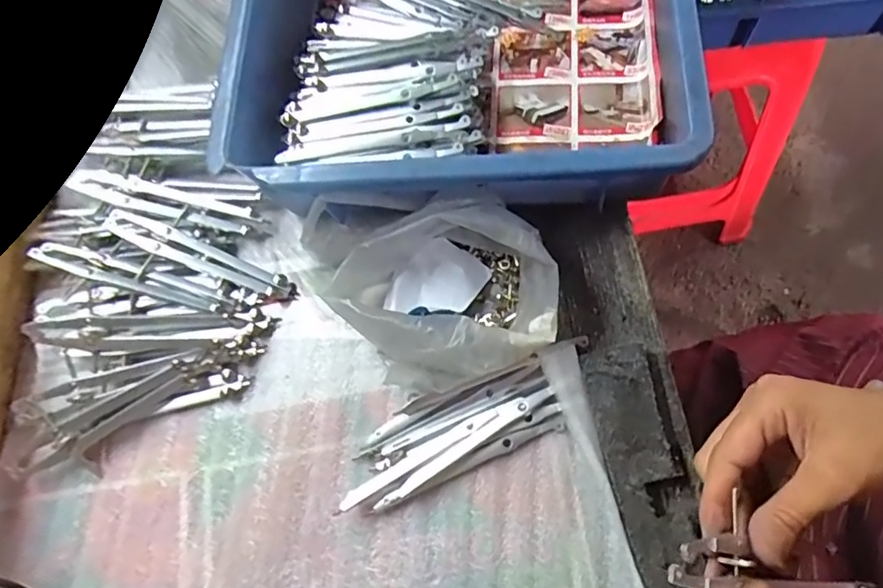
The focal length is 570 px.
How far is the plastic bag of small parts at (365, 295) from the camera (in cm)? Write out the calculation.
Edge pixels: (284, 269), (558, 269)
True span ≈ 16.7 cm
Span in pixels = 558 − 284 = 274 px
Distance from the camera = focal length × true span / span in pixels = 570 × 16.7 / 274 = 34.7 cm
